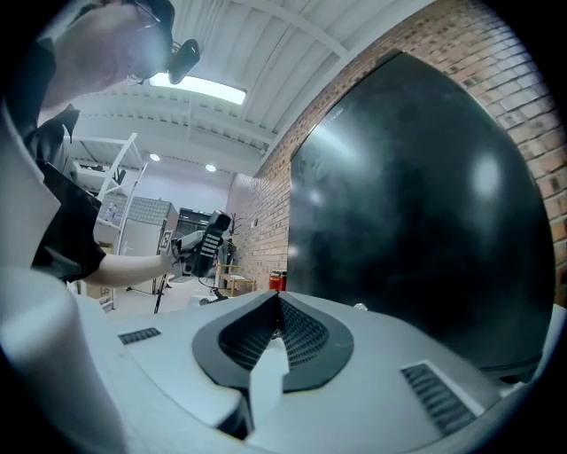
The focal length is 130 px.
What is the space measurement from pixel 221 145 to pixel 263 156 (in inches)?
29.17

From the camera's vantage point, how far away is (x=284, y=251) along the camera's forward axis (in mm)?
1043

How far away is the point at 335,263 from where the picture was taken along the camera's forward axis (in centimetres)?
18.1

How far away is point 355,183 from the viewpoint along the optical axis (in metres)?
0.169

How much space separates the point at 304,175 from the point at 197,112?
2.282m

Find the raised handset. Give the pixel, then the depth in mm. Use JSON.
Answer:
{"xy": [207, 240], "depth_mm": 310}

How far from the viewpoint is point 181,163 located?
4.161m

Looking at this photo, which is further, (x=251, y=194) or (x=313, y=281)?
(x=251, y=194)

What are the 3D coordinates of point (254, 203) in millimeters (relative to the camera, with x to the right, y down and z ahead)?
(-412, -336, 2028)

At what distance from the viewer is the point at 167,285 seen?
2470mm

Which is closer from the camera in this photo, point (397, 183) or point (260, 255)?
point (397, 183)

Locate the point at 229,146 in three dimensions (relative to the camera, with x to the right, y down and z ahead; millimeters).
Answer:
(-899, -1349, 2023)

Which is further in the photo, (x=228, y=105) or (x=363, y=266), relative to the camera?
(x=228, y=105)

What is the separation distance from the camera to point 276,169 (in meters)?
1.529

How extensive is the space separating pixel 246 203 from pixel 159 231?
1.756 metres

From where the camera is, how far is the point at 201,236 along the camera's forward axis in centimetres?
29.8

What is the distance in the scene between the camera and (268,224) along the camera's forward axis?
1.419 metres

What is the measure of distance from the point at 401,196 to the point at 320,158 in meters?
0.184
